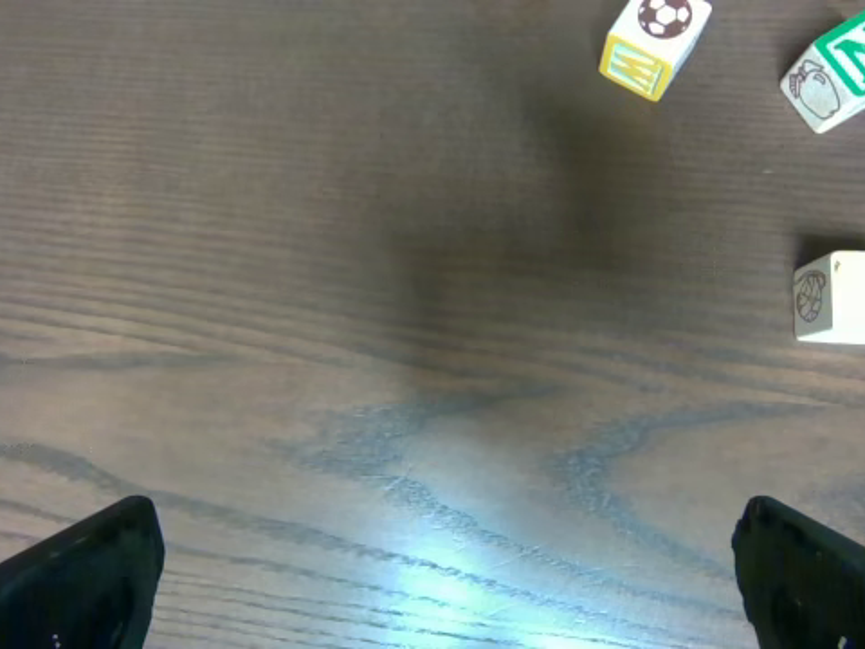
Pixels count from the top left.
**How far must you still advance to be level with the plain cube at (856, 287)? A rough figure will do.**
12 cm

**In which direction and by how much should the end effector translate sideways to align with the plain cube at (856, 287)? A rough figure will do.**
right 15 cm

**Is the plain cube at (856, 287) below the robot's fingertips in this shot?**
no

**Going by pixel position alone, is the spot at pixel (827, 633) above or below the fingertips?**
below

